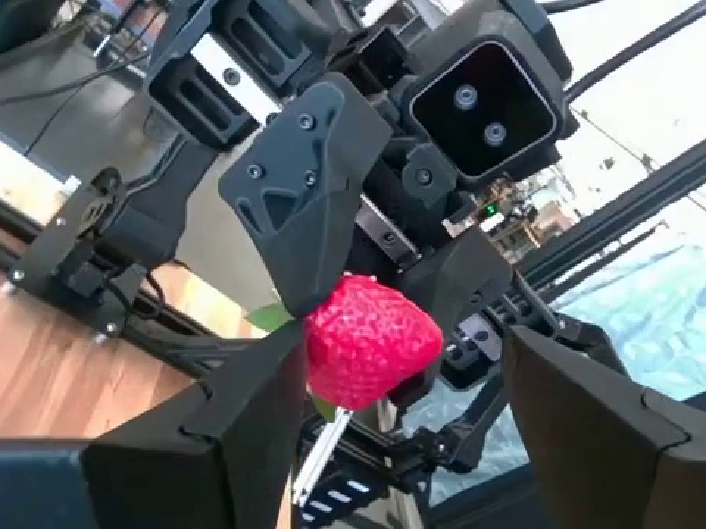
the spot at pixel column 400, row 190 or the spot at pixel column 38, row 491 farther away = spot at pixel column 400, row 190
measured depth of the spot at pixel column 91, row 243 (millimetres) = 503
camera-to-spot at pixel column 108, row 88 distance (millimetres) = 2360
